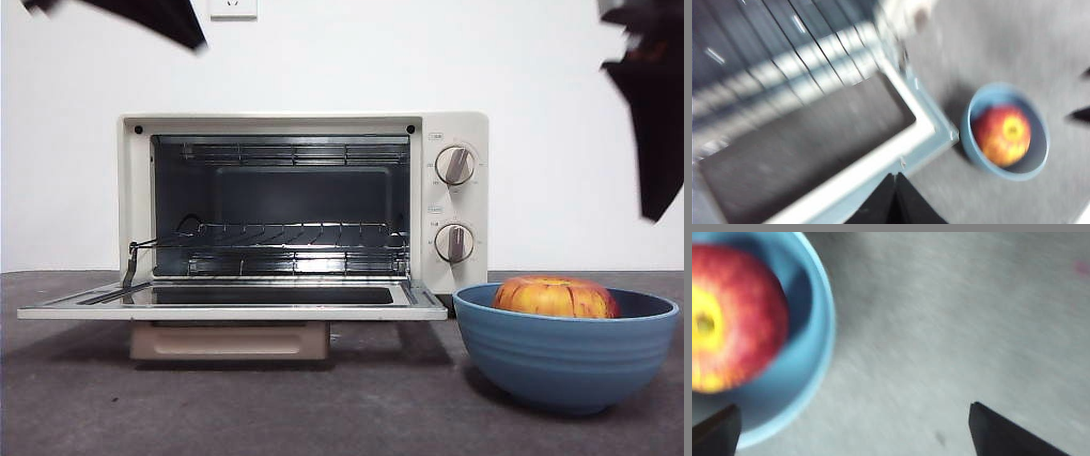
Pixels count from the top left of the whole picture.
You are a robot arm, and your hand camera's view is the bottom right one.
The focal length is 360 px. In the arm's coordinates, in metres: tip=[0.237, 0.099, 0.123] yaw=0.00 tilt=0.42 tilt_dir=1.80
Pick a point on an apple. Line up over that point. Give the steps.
Apple: at (707, 317)
Going straight down, the gripper lands at: (871, 382)
Error right in the image ≈ -0.070 m
Error up in the image ≈ 0.035 m
Image right, in the arm's axes = (cos(yaw), sin(yaw)) = (cos(0.00), sin(0.00)) = (1.000, 0.000)
Image up, in the arm's axes = (-sin(yaw), cos(yaw)) = (0.000, 1.000)
Move = error right × image right + error up × image up = -0.070 × (1.000, 0.000) + 0.035 × (0.000, 1.000) = (-0.070, 0.035) m
New position = tip + move = (0.237, 0.099) + (-0.070, 0.035) = (0.167, 0.134) m
Length of the move = √((-0.070)² + 0.035²) = 0.078 m
Already lined up (within 0.02 m)? 0.078 ≥ 0.02, so no
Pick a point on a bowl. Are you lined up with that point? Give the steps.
Bowl: at (812, 346)
Going straight down, the gripper lands at: (871, 382)
Error right in the image ≈ -0.029 m
Error up in the image ≈ 0.022 m
Image right, in the arm's axes = (cos(yaw), sin(yaw)) = (cos(0.00), sin(0.00)) = (1.000, 0.000)
Image up, in the arm's axes = (-sin(yaw), cos(yaw)) = (0.000, 1.000)
Move = error right × image right + error up × image up = -0.029 × (1.000, 0.000) + 0.022 × (0.000, 1.000) = (-0.029, 0.022) m
New position = tip + move = (0.237, 0.099) + (-0.029, 0.022) = (0.208, 0.121) m
Length of the move = √((-0.029)² + 0.022²) = 0.036 m
Lined up (within 0.02 m)? 0.036 ≥ 0.02, so no
